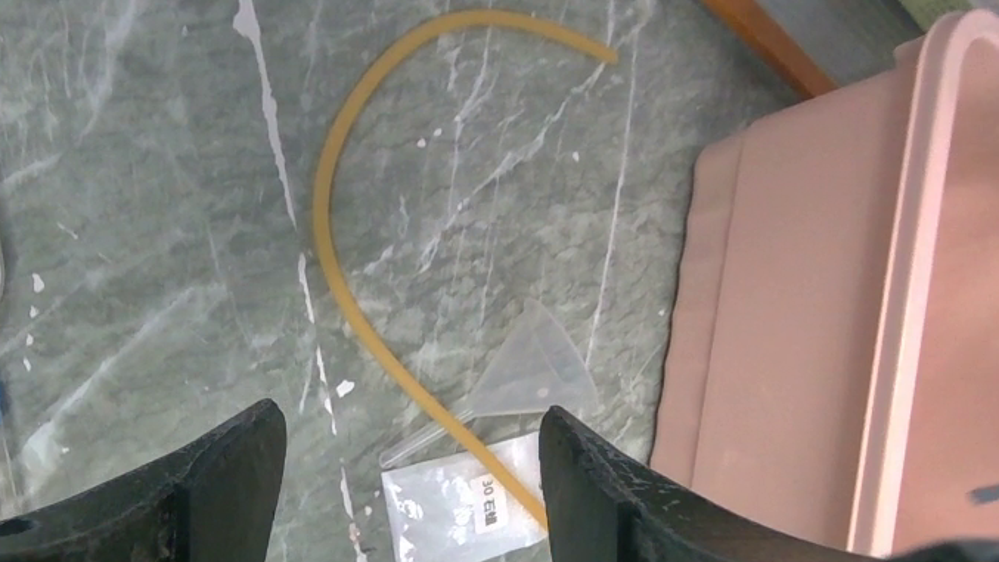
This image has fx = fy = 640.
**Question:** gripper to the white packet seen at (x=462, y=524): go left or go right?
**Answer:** Right

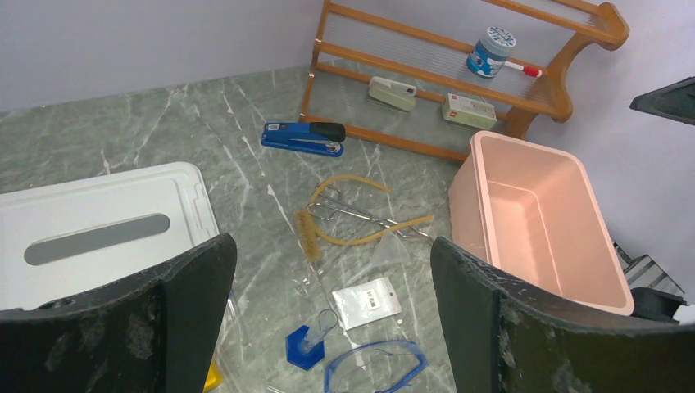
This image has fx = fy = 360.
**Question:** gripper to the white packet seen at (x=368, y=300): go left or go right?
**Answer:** Right

